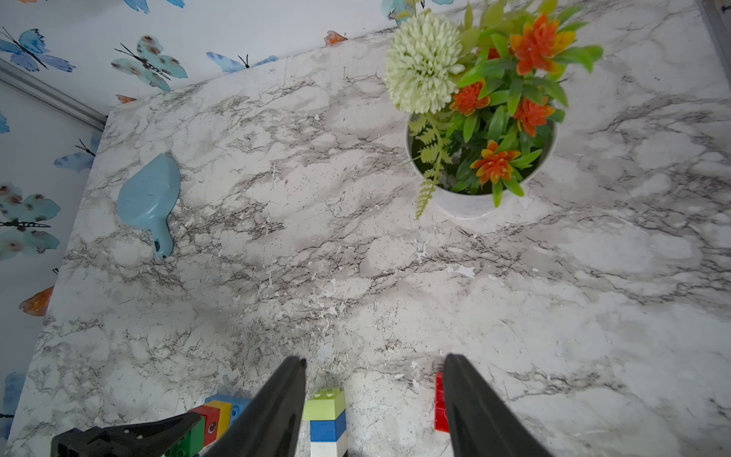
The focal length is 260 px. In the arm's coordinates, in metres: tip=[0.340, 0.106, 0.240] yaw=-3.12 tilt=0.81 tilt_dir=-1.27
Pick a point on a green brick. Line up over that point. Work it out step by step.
Green brick: at (323, 408)
Where the gripper would land: (421, 333)
Offset right in the image: about -0.110 m
Offset up in the image: about -0.075 m
Image right, in the arm's axes = (cos(yaw), sin(yaw)) = (cos(-3.12), sin(-3.12)) = (-1.000, -0.022)
Image up, in the arm's axes = (-sin(yaw), cos(yaw)) = (0.022, -1.000)
Move = offset right * image right + offset up * image up = -0.110 * (-1.000, -0.022) + (-0.075) * (0.022, -1.000) = (0.108, 0.077) m
Goal = tip + move = (0.340, 0.106) + (0.108, 0.077) = (0.448, 0.183) m
Distance to move = sqrt(0.108^2 + 0.077^2) = 0.133 m
Lined up to begin with (within 0.02 m)? 0.133 >= 0.02, so no
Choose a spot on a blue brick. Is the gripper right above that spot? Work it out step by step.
Blue brick: at (326, 430)
Where the gripper would land: (421, 333)
Offset right in the image: about -0.106 m
Offset up in the image: about -0.095 m
Image right, in the arm's axes = (cos(yaw), sin(yaw)) = (cos(-3.12), sin(-3.12)) = (-1.000, -0.022)
Image up, in the arm's axes = (-sin(yaw), cos(yaw)) = (0.022, -1.000)
Move = offset right * image right + offset up * image up = -0.106 * (-1.000, -0.022) + (-0.095) * (0.022, -1.000) = (0.104, 0.097) m
Goal = tip + move = (0.340, 0.106) + (0.104, 0.097) = (0.444, 0.203) m
Distance to move = sqrt(0.104^2 + 0.097^2) = 0.142 m
Lined up (within 0.02 m)? 0.142 >= 0.02, so no
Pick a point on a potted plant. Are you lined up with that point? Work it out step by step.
Potted plant: at (473, 77)
Where the gripper would land: (421, 333)
Offset right in the image: about 0.057 m
Offset up in the image: about 0.155 m
Image right, in the arm's axes = (cos(yaw), sin(yaw)) = (cos(-3.12), sin(-3.12)) = (-1.000, -0.022)
Image up, in the arm's axes = (-sin(yaw), cos(yaw)) = (0.022, -1.000)
Move = offset right * image right + offset up * image up = 0.057 * (-1.000, -0.022) + 0.155 * (0.022, -1.000) = (-0.054, -0.156) m
Goal = tip + move = (0.340, 0.106) + (-0.054, -0.156) = (0.286, -0.050) m
Distance to move = sqrt((-0.054)^2 + (-0.156)^2) = 0.165 m
Lined up (within 0.02 m)? 0.165 >= 0.02, so no
